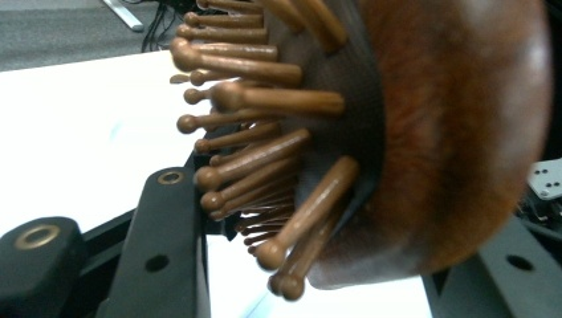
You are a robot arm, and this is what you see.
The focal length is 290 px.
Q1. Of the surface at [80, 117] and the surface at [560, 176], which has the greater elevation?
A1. The surface at [560, 176]

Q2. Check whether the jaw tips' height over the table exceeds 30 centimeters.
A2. No

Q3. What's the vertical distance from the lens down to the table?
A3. ~29.2 centimeters

